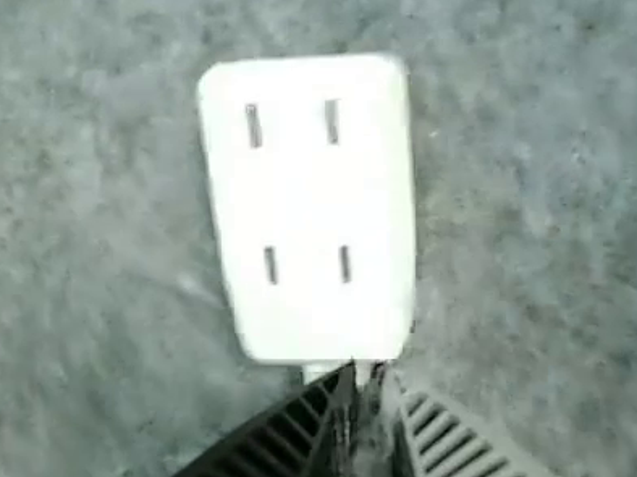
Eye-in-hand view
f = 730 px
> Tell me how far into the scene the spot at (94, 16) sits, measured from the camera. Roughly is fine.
It's about 14 cm away.
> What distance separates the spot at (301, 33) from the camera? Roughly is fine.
13 cm, roughly.
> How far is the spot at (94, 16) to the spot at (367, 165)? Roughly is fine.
It's about 6 cm.
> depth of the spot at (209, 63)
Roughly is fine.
Depth: 13 cm.
